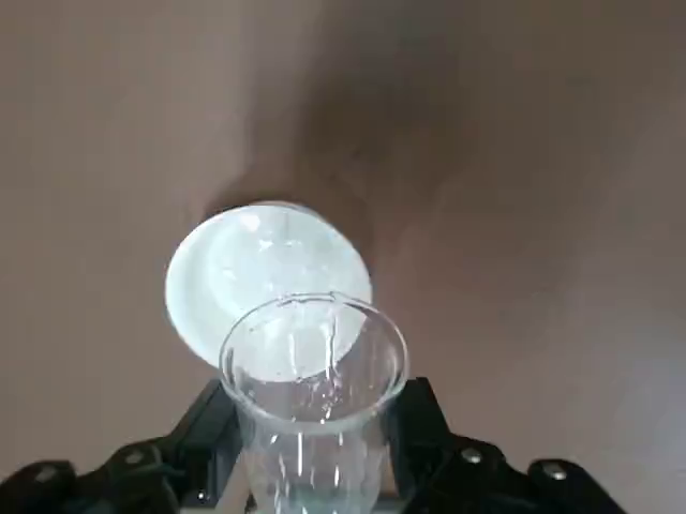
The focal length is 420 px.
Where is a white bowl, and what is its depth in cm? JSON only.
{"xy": [255, 254], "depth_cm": 24.2}
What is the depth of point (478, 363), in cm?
32.8
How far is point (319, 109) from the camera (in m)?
0.239
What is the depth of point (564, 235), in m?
0.282
